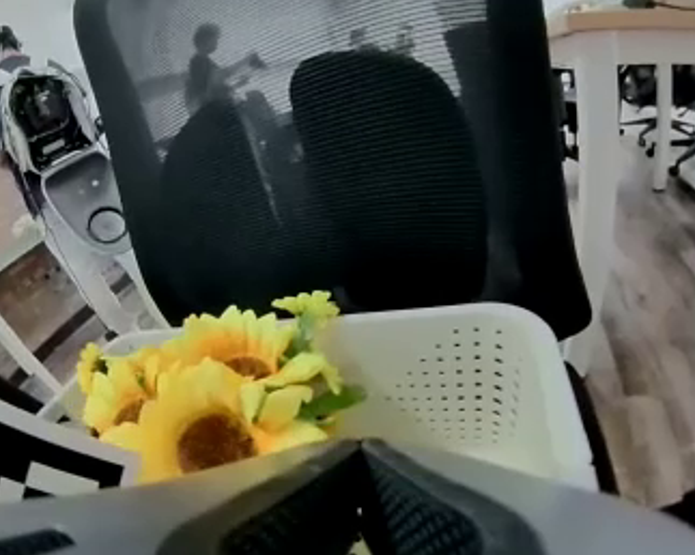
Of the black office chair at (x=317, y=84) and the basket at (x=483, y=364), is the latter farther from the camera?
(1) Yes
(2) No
2
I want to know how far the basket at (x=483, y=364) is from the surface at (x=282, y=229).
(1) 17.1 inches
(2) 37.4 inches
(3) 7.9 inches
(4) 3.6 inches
3
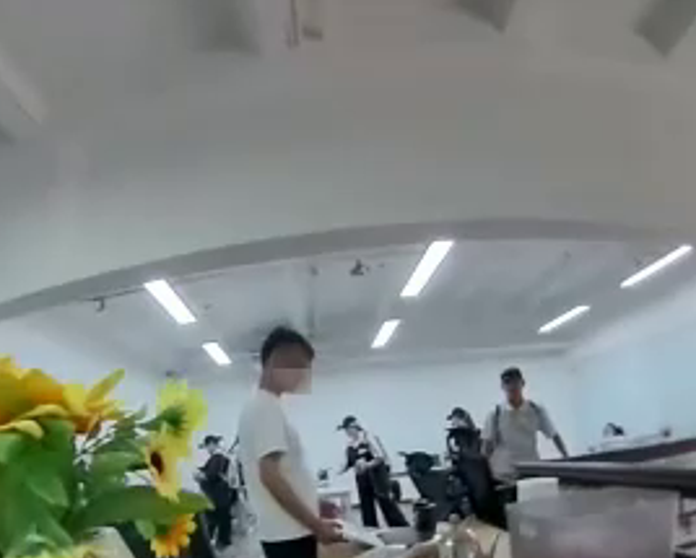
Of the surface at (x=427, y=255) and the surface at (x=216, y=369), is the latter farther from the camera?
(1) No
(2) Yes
2
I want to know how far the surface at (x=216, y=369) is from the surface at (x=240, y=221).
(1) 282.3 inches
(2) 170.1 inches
2
